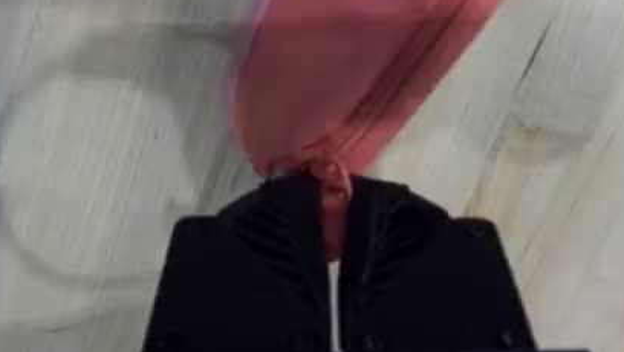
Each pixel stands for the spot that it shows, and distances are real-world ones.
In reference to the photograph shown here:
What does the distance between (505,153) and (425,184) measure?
47 mm

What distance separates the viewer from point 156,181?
281mm

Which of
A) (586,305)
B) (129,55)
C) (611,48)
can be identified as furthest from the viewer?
(586,305)

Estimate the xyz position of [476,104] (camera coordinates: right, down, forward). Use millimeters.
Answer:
(86, -37, 289)

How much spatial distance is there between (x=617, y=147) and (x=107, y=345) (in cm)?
29.9

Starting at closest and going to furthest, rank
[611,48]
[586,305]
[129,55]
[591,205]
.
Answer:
[129,55] → [611,48] → [591,205] → [586,305]

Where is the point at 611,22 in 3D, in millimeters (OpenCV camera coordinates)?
(157, -81, 284)

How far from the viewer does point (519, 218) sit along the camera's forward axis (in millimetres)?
313

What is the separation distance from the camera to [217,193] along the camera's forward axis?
287 millimetres

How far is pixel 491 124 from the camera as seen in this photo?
29.3 centimetres

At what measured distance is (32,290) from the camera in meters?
0.29

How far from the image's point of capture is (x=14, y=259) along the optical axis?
0.935ft

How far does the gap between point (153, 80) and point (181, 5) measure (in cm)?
3.7

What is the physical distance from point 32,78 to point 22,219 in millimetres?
70

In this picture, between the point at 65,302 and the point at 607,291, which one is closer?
the point at 65,302

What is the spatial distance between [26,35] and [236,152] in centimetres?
10.7

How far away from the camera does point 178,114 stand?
0.891ft

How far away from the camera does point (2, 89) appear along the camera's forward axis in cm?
25.9

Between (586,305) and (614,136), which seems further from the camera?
(586,305)

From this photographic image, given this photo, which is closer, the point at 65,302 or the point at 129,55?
the point at 129,55

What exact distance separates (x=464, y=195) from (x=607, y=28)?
0.12 meters

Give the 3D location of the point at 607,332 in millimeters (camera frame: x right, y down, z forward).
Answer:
(185, 98, 347)

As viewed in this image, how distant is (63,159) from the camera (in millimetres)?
272
